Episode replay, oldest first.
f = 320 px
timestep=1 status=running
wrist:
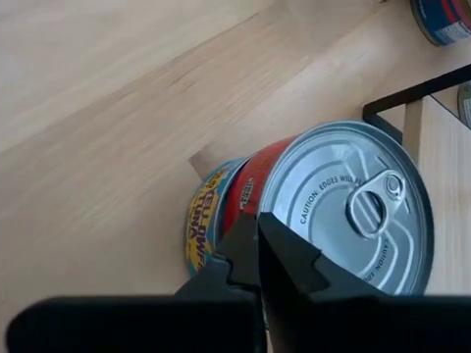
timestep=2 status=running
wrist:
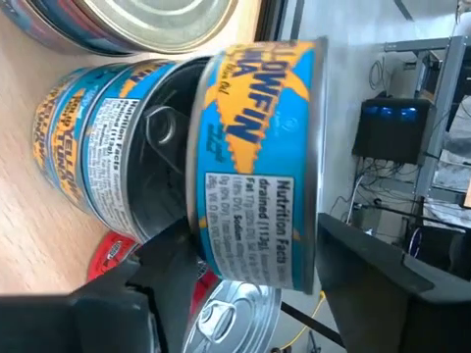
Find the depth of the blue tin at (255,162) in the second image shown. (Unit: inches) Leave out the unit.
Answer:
3.3
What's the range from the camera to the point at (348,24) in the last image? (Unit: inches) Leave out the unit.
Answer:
86.6
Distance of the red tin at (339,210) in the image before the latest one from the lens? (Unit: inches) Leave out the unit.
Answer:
5.0
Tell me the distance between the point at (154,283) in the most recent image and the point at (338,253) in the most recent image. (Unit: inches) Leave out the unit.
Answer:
2.0
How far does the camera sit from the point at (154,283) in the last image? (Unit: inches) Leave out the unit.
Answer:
2.5
